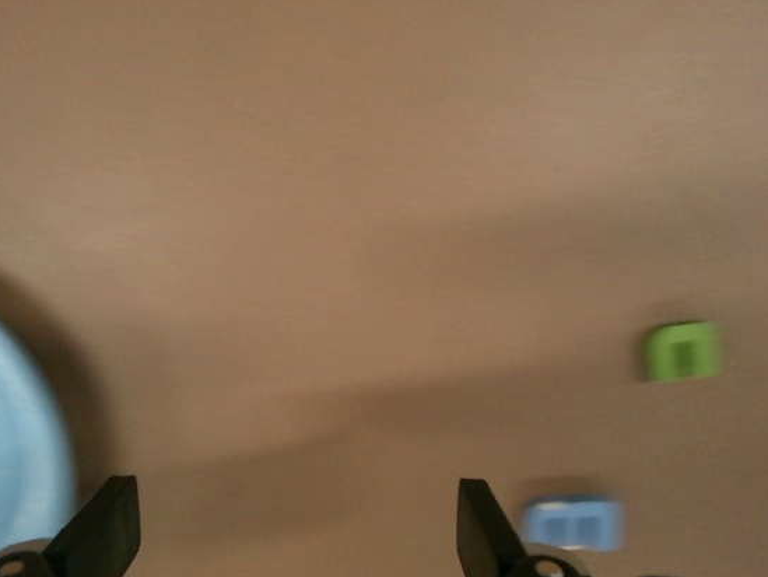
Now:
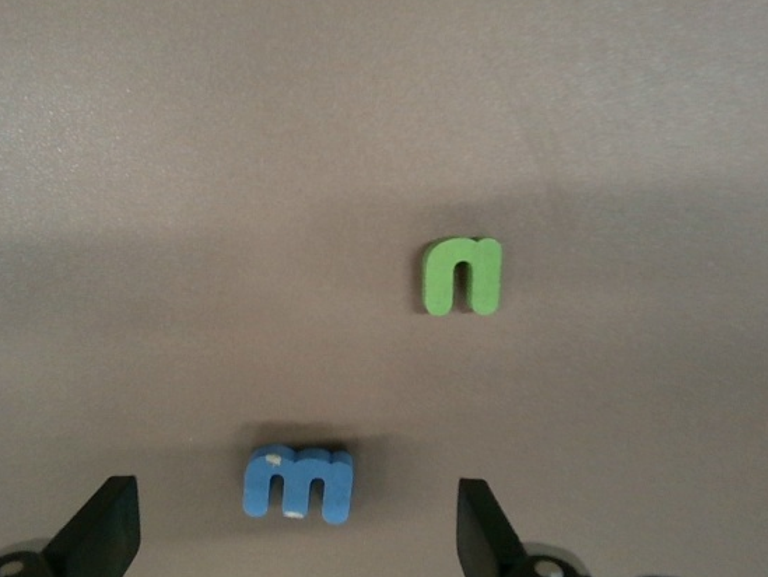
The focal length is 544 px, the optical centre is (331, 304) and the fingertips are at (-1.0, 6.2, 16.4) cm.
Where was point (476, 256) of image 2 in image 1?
[690, 337]
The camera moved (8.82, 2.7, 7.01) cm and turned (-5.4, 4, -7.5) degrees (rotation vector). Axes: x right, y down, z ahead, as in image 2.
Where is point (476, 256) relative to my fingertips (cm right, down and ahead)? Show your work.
In image 1: (690, 337)
Lens distortion: small
Without the rotation = (690, 337) rotated by (5.4, -4, 7.5) degrees = (633, 328)
Disparity in x = 633 - 476 = 157 px
Pixels from centre = 633 - 331 = 302 px
Depth = (focal length * move right - pixels from centre * move ahead) / disparity = (544 * 8.82 - 302 * 7.01) / 157 = (4798.08 - 2117.02) / 157 = 2681.06 / 157 = 17.1 cm
Right of the camera = (x - centre x) * depth / focal length = (476 - 331) * 17.1 / 544 = 4.6 cm
Down from the camera = (y - centre y) * depth / focal length = (256 - 304) * 17.1 / 544 = -1.5 cm
From the fingertips = (right, down, depth) - fingertips = (4.6, -1.5, 17.1) - (-1.0, 6.2, 16.4) = (5.6, -7.7, 0.7) cm
Between the fingers? no
